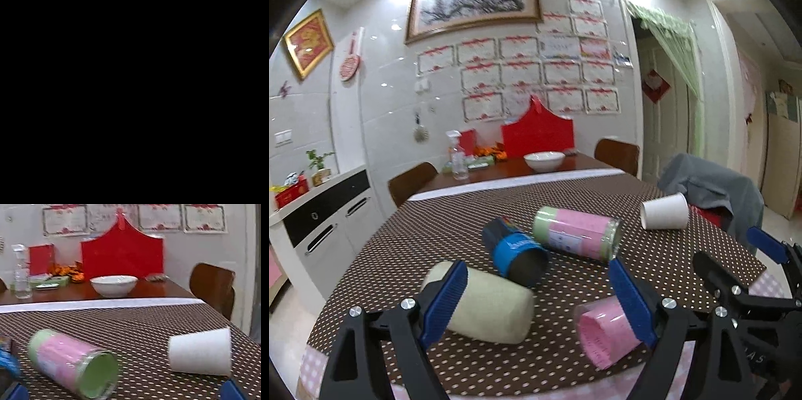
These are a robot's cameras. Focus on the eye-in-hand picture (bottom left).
<question>Give me the width of the white cup at pixel (202,353), please.
1) 60 mm 2) 87 mm</question>
<answer>1)</answer>
<question>Depth check: which is nearer the camera, the white cup at pixel (202,353) or the bowl at pixel (113,285)?
1) the bowl 2) the white cup</question>
<answer>2)</answer>
